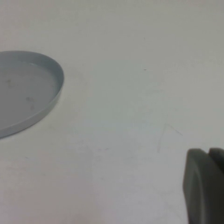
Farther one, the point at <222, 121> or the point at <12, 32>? The point at <12, 32>.
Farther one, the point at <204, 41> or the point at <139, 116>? The point at <204, 41>.
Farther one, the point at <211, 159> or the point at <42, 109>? The point at <42, 109>.
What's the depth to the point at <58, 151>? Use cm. Approx. 31 centimeters.
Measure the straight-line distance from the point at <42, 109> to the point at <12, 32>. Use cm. Approx. 27 centimeters.
